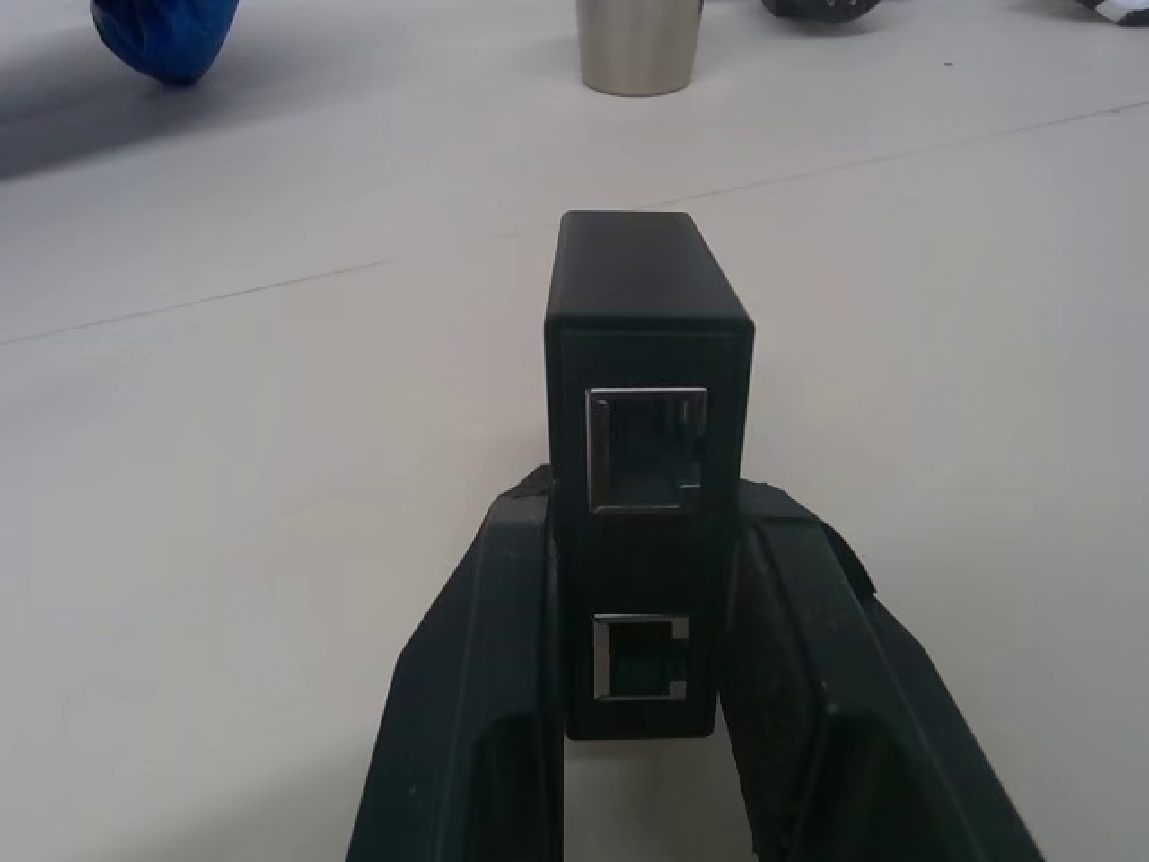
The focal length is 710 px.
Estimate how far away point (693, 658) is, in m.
0.081
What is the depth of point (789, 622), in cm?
6.4
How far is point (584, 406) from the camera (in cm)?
7.2
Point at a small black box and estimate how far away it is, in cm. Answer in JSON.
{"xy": [649, 324], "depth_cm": 7.0}
